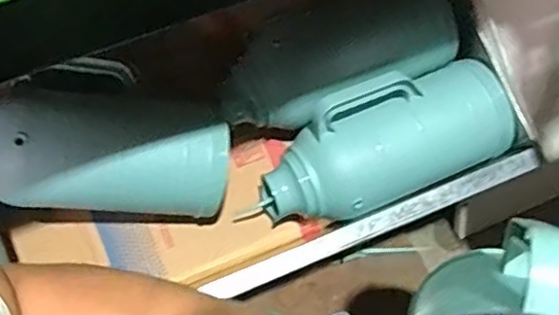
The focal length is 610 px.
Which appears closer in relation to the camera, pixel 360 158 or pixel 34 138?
pixel 34 138

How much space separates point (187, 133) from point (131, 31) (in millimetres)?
283

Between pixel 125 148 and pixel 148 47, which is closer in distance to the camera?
pixel 125 148

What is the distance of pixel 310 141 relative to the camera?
2.775 feet

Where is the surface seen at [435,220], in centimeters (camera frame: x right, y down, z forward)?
(30.5, 12.2, 119.6)

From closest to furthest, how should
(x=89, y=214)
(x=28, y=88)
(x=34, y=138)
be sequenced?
(x=34, y=138)
(x=28, y=88)
(x=89, y=214)

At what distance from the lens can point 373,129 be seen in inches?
33.13

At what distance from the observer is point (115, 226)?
89.6 cm

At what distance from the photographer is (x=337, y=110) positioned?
82.7 cm

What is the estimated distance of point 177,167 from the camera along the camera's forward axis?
781 mm

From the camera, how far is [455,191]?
2.688ft

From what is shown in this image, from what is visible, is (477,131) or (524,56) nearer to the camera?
(477,131)

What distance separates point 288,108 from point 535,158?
0.35 m

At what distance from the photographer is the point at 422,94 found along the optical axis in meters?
0.86

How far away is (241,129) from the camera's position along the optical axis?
935mm

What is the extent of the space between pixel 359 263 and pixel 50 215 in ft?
1.62

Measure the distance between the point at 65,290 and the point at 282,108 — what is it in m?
0.55

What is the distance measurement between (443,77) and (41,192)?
1.868 feet

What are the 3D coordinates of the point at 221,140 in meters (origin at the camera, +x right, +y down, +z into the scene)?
(-0.076, -0.022, 0.803)

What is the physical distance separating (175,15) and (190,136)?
0.939ft

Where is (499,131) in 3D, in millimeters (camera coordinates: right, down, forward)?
(316, -37, 879)

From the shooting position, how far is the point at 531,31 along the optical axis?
93.6 centimetres

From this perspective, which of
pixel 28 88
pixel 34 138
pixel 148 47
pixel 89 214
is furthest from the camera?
pixel 148 47
